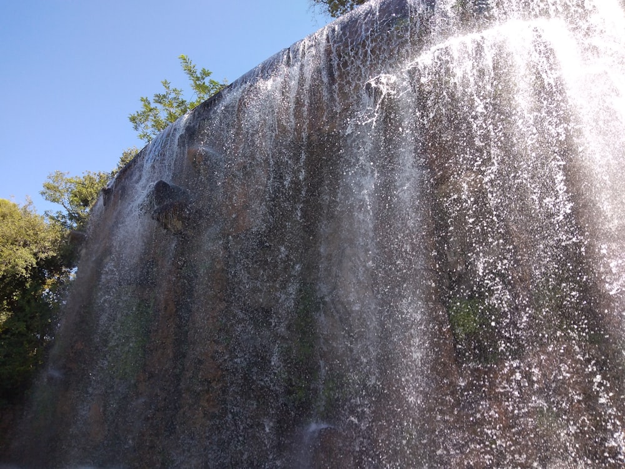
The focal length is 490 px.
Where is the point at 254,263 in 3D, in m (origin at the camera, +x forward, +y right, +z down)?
(7.00, -0.83, 0.42)

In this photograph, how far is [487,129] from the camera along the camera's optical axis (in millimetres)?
5492

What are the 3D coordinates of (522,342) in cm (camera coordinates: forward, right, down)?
(446, 192, 99)

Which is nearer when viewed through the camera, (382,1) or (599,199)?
(599,199)

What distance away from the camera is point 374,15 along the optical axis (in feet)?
22.2

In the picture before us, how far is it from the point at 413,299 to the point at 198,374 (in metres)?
3.26

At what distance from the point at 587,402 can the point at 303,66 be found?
5.61m

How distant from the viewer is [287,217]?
694 centimetres

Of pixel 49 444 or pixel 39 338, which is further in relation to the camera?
pixel 39 338

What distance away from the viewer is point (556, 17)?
5.54 m

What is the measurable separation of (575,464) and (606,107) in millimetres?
3377

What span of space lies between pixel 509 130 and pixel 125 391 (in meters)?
6.66

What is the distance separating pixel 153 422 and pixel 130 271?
3.12 meters

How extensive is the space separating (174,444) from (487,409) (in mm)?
4118

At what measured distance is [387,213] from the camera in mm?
5922

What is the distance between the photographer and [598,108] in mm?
4930

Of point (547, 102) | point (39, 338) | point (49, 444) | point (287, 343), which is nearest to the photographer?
point (547, 102)

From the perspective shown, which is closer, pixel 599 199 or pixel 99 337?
pixel 599 199

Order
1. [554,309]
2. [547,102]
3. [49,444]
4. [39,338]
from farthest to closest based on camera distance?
[39,338] > [49,444] > [547,102] > [554,309]

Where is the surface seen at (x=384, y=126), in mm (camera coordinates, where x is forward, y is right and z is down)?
(6367, 934, -1407)

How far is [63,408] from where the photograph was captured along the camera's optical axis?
8.62 m

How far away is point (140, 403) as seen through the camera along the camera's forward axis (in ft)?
24.0

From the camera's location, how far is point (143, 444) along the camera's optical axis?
6812mm
